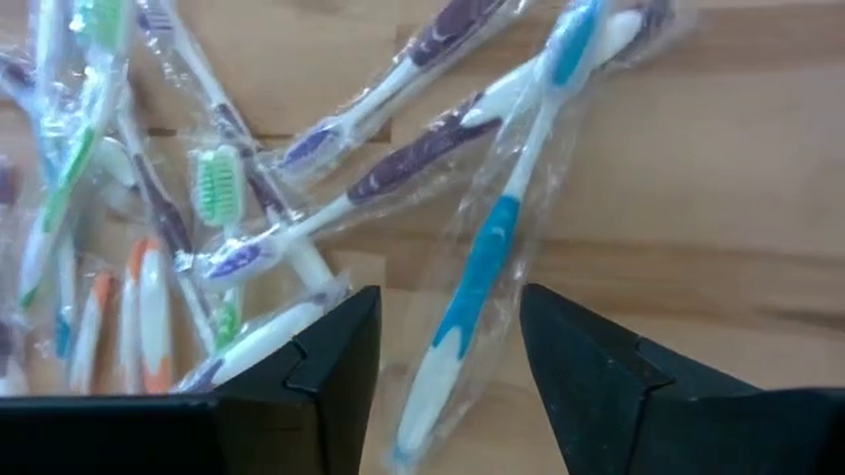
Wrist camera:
- hand-frame displacement to the blue-and-white toothbrush at (491, 244) (millimetres; count right and down and forward as positive): (14, 0, 40)
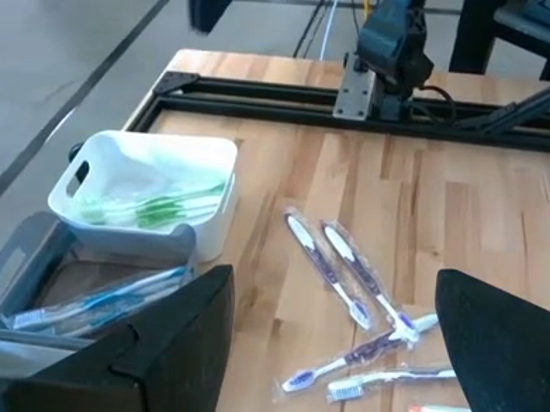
- hand-frame displacement to the grey bin at (82, 300) (millimetres; positive means right and down and forward): (-235, 199, 317)
